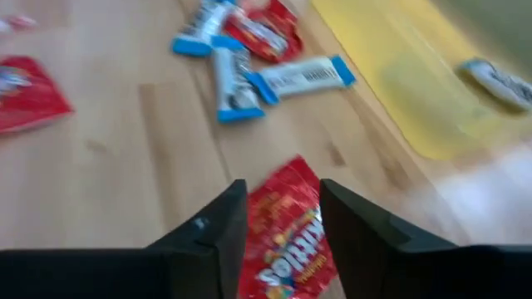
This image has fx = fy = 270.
If I poke the smooth translucent yellow plastic tray at (407, 48) on its right side, will it slide toward the centre of the photo?
yes
If you stood in front of the camera, facing it, which way, left or right, would you turn your head to look straight at the smooth translucent yellow plastic tray at (407, 48)?
left
